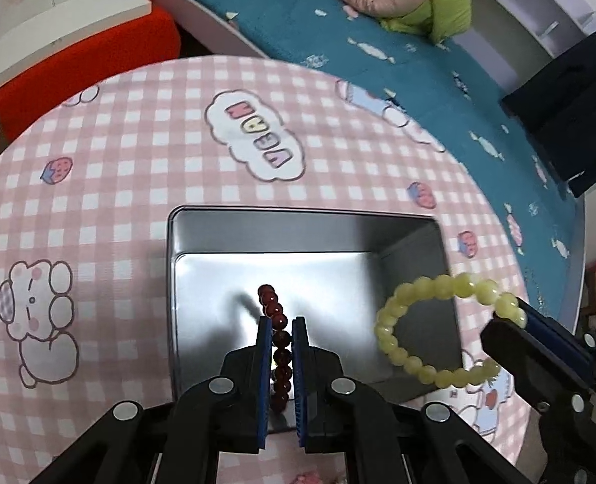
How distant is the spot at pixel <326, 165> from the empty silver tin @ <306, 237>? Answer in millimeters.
90 millimeters
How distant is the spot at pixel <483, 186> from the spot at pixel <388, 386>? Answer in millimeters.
811 millimeters
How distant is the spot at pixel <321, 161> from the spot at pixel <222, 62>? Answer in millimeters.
133 millimeters
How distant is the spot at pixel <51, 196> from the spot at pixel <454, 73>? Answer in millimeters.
1365 millimeters
